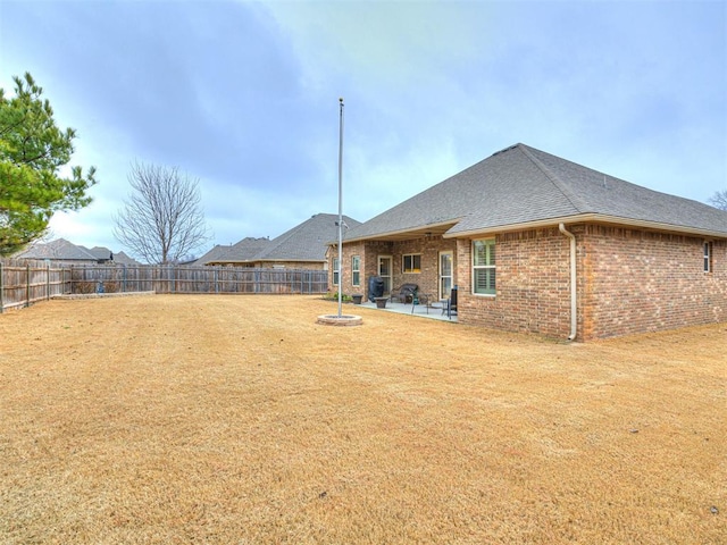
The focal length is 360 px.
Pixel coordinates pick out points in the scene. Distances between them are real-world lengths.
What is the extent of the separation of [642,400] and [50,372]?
7.25 metres

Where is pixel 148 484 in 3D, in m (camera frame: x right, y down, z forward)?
(-1.38, 1.36, 2.33)

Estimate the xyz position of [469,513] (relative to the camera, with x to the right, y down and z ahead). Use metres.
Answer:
(0.60, 1.37, 2.06)

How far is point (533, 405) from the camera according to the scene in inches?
149

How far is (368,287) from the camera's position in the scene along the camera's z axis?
16250 mm

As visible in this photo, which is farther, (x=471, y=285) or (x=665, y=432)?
(x=471, y=285)

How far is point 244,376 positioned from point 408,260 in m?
11.7

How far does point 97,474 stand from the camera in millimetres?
2441

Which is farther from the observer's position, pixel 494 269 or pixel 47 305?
pixel 47 305

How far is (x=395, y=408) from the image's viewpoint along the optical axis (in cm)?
369

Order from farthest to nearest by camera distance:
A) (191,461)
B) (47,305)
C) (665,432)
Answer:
(47,305) > (665,432) > (191,461)

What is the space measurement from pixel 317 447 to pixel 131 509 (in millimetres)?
1234

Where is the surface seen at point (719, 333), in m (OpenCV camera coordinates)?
(8.37, 1.43, 8.53)

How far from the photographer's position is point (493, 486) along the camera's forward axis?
2338 millimetres

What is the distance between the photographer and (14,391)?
13.4ft

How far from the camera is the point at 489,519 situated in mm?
2021

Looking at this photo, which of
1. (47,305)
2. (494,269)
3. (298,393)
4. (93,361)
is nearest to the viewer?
(298,393)

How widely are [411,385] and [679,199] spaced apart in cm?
1454

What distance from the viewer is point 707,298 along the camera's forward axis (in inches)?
394

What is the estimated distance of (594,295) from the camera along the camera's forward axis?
24.1ft

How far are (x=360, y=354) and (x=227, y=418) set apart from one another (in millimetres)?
3002

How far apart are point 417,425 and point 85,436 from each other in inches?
110

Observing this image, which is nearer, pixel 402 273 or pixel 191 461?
pixel 191 461
